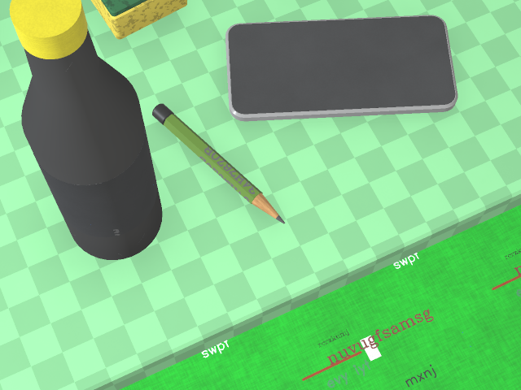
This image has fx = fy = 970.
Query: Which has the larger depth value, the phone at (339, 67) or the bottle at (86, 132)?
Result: the phone
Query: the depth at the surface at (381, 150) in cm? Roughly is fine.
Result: 64cm
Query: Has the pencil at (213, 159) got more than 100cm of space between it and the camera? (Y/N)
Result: N
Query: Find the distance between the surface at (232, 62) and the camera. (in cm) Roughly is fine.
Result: 65cm
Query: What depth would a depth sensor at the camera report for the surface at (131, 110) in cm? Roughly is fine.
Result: 48cm
